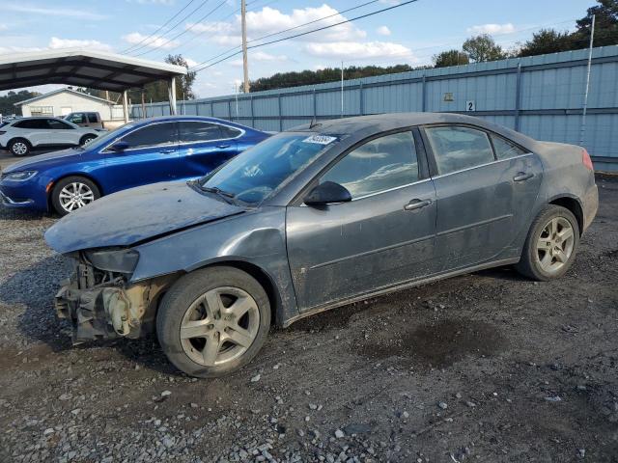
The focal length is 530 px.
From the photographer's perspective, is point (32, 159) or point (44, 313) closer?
point (44, 313)

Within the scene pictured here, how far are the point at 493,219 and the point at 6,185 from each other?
7071 mm

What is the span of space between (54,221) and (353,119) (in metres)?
5.94

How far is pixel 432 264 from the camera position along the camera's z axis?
410cm

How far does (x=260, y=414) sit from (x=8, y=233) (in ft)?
20.1

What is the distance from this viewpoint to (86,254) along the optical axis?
11.1 ft

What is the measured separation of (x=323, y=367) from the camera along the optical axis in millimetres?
3467

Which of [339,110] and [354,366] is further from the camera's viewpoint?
[339,110]

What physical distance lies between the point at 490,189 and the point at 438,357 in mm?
1508

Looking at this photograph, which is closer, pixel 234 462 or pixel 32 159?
pixel 234 462

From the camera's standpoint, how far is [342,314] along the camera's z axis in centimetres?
428

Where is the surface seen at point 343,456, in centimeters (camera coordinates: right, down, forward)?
(17, 111, 258)

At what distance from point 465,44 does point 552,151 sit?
55.2 meters

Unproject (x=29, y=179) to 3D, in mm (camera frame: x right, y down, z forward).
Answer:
(-4170, -771, 7855)

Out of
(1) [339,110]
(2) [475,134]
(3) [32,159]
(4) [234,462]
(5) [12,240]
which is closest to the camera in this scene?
(4) [234,462]

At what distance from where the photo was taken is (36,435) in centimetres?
282

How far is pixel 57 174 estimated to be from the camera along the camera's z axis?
26.0ft

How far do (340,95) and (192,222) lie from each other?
17497 mm

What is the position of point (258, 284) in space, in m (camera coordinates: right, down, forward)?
(-0.33, 0.34, 3.44)

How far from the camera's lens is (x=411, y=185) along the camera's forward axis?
13.1ft

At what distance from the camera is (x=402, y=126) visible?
411 cm

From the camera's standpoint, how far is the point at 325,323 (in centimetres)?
414

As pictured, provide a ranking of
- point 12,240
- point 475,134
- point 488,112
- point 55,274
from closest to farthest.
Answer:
point 475,134 → point 55,274 → point 12,240 → point 488,112
